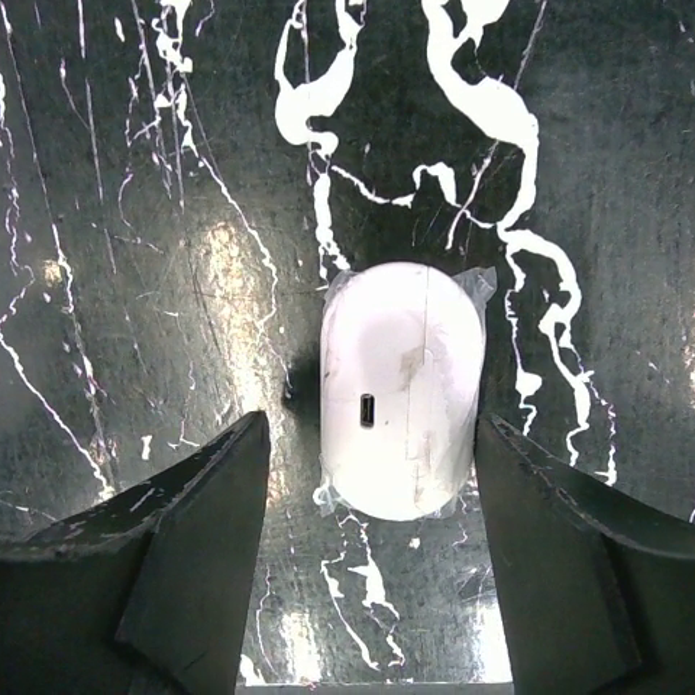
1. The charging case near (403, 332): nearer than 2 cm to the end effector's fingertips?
no
